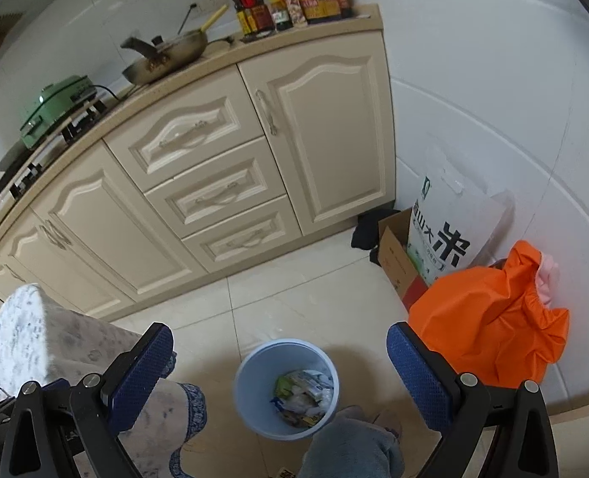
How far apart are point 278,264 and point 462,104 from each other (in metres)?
0.873

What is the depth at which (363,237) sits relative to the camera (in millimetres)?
1005

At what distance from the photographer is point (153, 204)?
0.719 m

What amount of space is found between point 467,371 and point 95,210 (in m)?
1.058

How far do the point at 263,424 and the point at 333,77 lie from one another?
2.994 ft

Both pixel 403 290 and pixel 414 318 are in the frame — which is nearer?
pixel 414 318

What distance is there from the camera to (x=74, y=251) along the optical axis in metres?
0.714

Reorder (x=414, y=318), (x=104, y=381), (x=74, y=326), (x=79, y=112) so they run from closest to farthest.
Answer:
(x=104, y=381) < (x=74, y=326) < (x=414, y=318) < (x=79, y=112)

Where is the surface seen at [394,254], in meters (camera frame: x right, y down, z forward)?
(0.313, 0.047, 0.775)

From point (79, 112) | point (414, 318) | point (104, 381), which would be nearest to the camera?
point (104, 381)

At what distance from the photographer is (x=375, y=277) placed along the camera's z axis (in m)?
0.924

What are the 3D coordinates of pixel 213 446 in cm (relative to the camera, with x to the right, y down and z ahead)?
(-26.0, 69.5, 63.7)

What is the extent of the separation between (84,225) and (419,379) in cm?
96.0

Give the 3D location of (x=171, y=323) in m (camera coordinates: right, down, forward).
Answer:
(-0.528, 0.367, 0.999)

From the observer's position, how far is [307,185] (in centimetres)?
84.9

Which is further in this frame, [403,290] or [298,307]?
[298,307]

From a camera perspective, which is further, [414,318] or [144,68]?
[144,68]

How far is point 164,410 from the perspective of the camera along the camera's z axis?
260mm

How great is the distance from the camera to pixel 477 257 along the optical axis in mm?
474

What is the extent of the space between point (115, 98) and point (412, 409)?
1514 millimetres

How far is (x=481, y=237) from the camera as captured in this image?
0.436 metres

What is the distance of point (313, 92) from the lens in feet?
2.058

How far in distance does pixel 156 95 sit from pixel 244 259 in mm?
686
